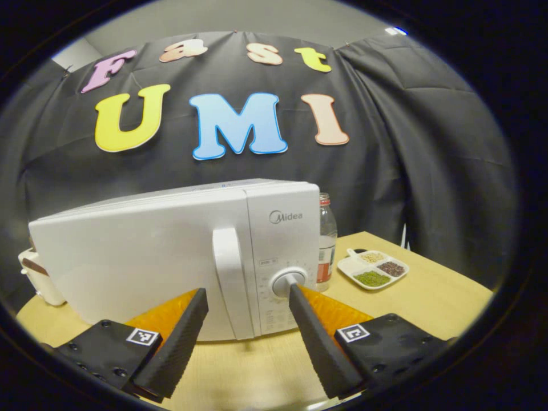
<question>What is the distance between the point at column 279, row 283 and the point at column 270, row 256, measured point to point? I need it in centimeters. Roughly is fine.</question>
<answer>4 centimeters</answer>
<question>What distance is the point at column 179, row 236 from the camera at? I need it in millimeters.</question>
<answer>147 millimeters</answer>
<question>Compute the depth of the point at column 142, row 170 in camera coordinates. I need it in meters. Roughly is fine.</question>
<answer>0.53 meters</answer>
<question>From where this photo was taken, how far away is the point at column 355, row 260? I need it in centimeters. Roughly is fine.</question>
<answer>44 centimeters</answer>
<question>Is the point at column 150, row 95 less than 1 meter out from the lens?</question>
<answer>yes</answer>
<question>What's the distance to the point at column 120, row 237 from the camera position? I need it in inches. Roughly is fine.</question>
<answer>5 inches</answer>
